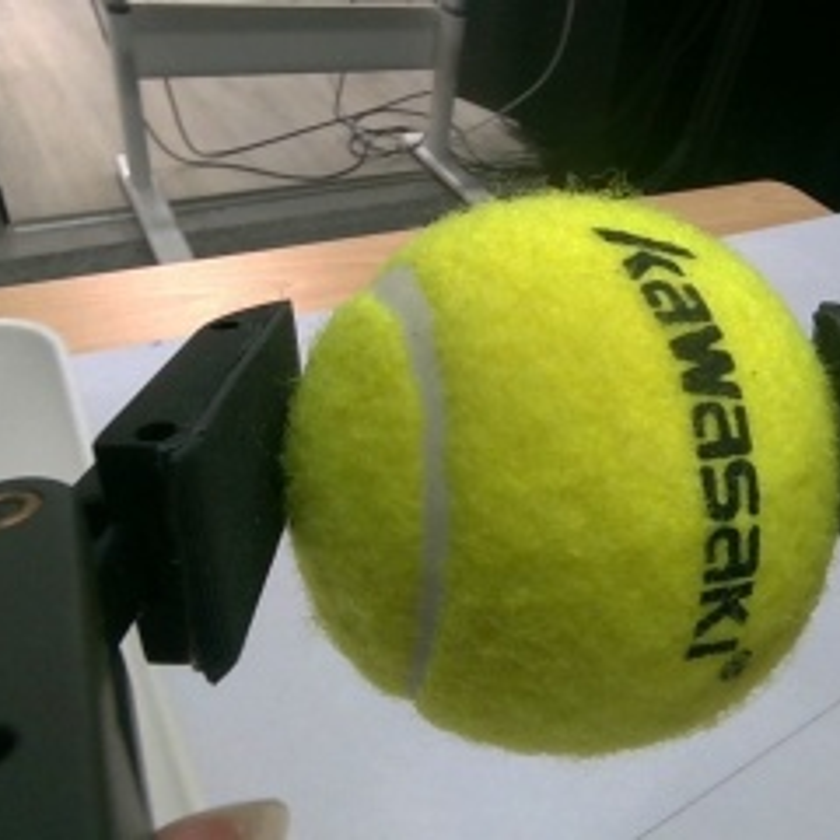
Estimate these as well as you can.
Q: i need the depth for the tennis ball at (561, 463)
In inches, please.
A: The depth is 3.0in.
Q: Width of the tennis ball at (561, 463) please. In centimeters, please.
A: I'd estimate 6.6cm.
